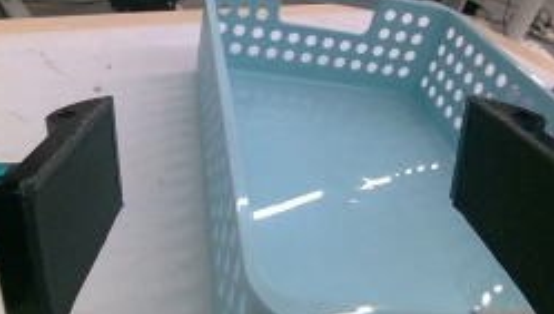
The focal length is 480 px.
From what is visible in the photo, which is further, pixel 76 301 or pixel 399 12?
pixel 399 12

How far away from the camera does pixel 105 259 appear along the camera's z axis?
0.23 meters

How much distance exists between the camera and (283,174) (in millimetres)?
310

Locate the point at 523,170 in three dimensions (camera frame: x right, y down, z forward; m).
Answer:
(0.042, 0.002, 0.086)

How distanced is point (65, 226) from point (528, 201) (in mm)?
75

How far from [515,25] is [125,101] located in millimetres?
2364

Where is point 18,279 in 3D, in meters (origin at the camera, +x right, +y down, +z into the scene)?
(-0.035, 0.016, 0.064)

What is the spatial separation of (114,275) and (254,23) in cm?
22.8

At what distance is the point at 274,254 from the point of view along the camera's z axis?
0.26 metres

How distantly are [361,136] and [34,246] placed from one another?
1.053 feet

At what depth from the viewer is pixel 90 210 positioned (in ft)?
0.26

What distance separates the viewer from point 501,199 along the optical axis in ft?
0.30

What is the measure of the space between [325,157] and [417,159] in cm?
7.4

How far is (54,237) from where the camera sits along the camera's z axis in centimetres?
6.6

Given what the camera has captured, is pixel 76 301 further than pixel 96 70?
No

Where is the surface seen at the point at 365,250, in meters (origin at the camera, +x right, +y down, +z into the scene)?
(0.049, 0.051, 0.276)

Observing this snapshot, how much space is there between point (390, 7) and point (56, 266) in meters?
0.37

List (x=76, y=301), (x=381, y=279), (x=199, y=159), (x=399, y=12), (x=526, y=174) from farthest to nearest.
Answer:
(x=399, y=12) → (x=199, y=159) → (x=381, y=279) → (x=76, y=301) → (x=526, y=174)

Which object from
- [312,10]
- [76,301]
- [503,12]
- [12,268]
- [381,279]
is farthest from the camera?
[503,12]

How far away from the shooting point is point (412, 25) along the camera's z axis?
401mm

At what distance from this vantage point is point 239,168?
17.2 centimetres

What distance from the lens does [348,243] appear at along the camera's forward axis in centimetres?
27.6

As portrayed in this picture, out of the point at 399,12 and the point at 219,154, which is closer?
the point at 219,154
